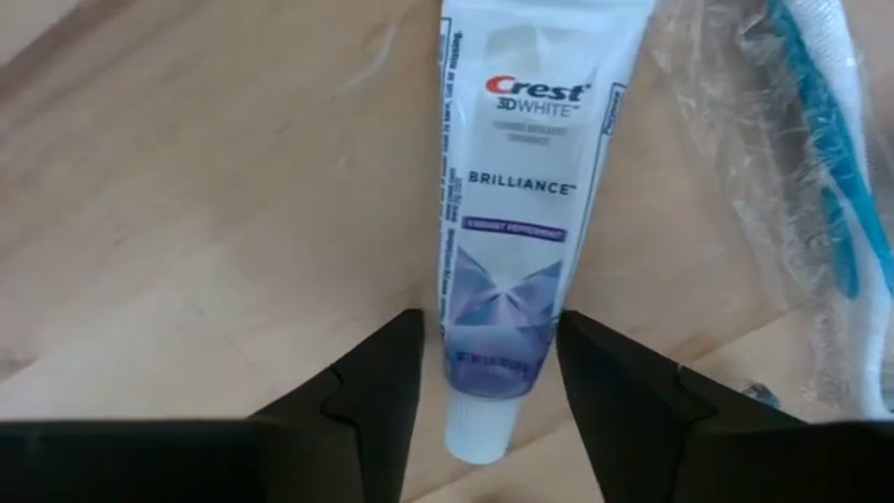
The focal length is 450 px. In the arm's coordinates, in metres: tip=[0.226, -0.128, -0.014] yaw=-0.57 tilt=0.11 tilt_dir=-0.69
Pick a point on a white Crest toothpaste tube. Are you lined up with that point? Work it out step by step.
White Crest toothpaste tube: pixel (518, 182)
Spot straight below the gripper: (492, 334)
Error right in the image ~ 0.000 m
Error up in the image ~ 0.040 m
Image right, in the arm's axes = (cos(yaw), sin(yaw)) = (cos(-0.57), sin(-0.57)) = (0.842, -0.540)
Image up, in the arm's axes = (-sin(yaw), cos(yaw)) = (0.540, 0.842)
Move = error right * image right + error up * image up = 0.000 * (0.842, -0.540) + 0.040 * (0.540, 0.842) = (0.022, 0.034) m
Target = tip + move = (0.226, -0.128) + (0.022, 0.034) = (0.248, -0.094) m
Length of the move = sqrt(0.022**2 + 0.034**2) = 0.040 m
Lined up (within 0.02 m)? 0.040 >= 0.02, so no
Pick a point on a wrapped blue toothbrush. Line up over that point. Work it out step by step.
Wrapped blue toothbrush: pixel (824, 154)
Spot straight below the gripper: (492, 334)
Error right in the image ~ 0.065 m
Error up in the image ~ 0.043 m
Image right, in the arm's axes = (cos(yaw), sin(yaw)) = (cos(-0.57), sin(-0.57)) = (0.842, -0.540)
Image up, in the arm's axes = (-sin(yaw), cos(yaw)) = (0.540, 0.842)
Move = error right * image right + error up * image up = 0.065 * (0.842, -0.540) + 0.043 * (0.540, 0.842) = (0.078, 0.001) m
Target = tip + move = (0.226, -0.128) + (0.078, 0.001) = (0.304, -0.127) m
Length of the move = sqrt(0.078**2 + 0.001**2) = 0.078 m
Lined up already (within 0.02 m)? 0.078 >= 0.02, so no
